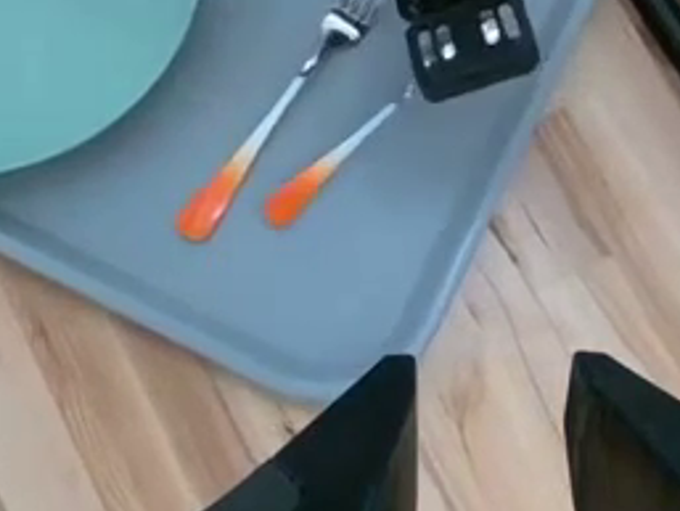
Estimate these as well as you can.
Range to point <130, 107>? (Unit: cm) 47.8 cm
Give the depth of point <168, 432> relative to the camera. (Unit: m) 0.464 m
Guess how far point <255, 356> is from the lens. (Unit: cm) 45.7 cm
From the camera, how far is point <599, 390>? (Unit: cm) 9.1 cm
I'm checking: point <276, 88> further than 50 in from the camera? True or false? false
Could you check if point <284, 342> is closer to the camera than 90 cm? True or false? true
